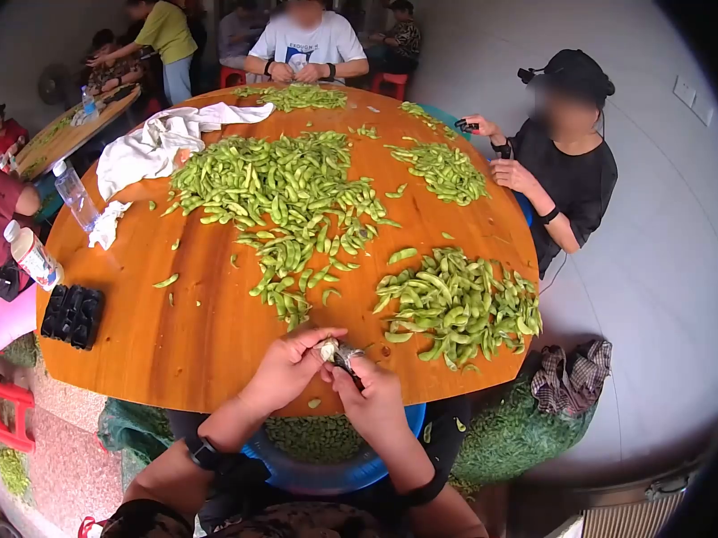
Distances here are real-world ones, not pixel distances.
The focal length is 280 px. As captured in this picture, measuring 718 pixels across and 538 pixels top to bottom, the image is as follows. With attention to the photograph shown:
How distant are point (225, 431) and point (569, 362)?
3.462ft

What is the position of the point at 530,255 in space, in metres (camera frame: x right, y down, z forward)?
(0.412, -0.032, 0.566)

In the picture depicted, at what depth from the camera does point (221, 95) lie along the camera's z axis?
75.9 cm

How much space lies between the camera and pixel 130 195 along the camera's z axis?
454 millimetres

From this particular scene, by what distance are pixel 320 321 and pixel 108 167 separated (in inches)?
25.27

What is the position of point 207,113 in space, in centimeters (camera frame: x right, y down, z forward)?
(-42.0, -44.7, 60.4)

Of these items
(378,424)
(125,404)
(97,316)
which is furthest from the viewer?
(125,404)

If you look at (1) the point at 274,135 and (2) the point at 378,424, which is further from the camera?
(1) the point at 274,135

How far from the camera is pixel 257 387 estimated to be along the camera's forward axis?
0.267m

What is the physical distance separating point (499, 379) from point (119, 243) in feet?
2.429

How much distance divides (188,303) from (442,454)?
553 millimetres

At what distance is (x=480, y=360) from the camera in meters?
0.395

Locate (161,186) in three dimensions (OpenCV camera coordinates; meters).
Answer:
(-0.441, -0.190, 0.486)

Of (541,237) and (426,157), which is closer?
(426,157)

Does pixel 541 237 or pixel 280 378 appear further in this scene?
pixel 541 237

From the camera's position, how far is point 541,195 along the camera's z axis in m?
0.633

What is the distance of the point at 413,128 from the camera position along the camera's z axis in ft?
2.618

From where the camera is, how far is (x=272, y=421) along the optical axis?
0.537 metres

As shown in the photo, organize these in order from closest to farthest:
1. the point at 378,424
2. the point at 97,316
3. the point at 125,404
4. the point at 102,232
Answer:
1. the point at 378,424
2. the point at 97,316
3. the point at 102,232
4. the point at 125,404

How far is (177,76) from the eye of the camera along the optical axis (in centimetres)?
129.9

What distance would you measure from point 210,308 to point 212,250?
4.28 inches

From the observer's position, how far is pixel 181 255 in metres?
0.401

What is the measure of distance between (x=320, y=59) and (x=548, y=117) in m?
0.948
